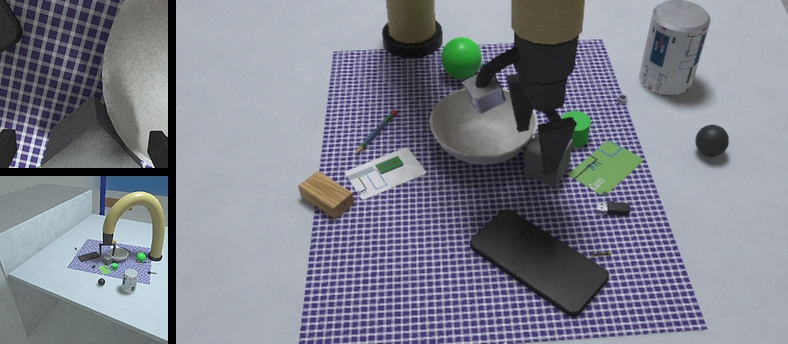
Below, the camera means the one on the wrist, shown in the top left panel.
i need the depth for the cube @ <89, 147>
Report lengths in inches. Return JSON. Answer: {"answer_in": 4}
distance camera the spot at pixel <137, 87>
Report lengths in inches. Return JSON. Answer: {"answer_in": 5}
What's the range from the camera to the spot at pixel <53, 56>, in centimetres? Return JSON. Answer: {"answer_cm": 14}
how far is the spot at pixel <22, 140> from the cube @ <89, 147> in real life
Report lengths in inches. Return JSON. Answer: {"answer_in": 3}
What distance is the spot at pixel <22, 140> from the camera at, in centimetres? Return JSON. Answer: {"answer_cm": 16}
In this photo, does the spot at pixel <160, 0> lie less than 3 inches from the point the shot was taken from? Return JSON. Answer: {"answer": false}
